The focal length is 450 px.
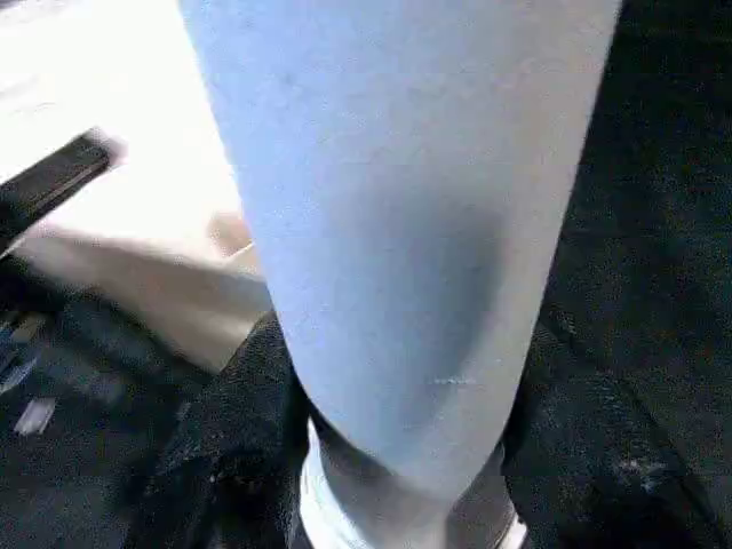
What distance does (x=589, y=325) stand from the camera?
0.23 m

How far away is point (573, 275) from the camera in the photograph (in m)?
0.25

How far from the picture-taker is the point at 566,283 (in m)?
0.24

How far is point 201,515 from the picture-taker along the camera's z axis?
0.06m

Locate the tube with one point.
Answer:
(400, 229)
